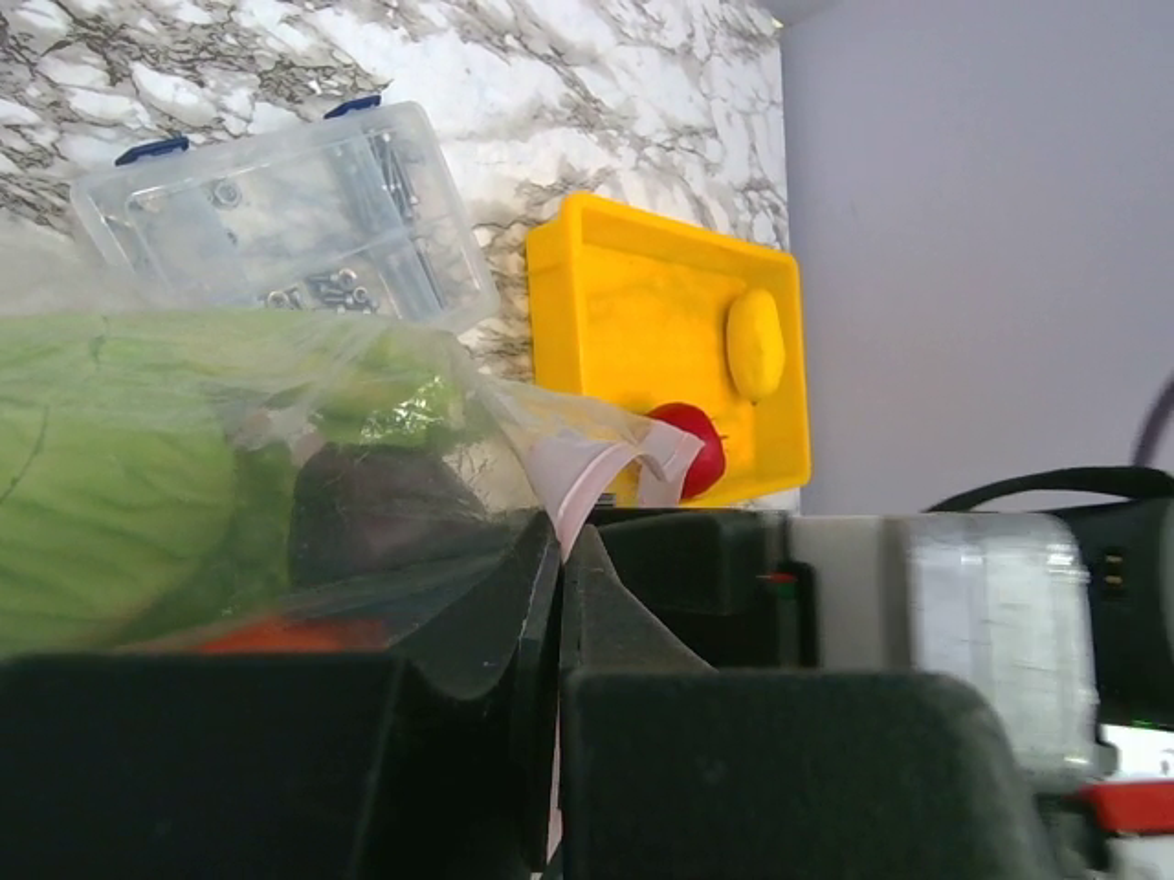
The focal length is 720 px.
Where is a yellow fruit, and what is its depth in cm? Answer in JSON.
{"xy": [756, 352], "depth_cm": 74.1}
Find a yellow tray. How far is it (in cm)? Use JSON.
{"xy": [633, 288], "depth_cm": 64.9}
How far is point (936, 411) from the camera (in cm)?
83.6
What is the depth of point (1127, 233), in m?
0.717
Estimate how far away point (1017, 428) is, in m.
0.785
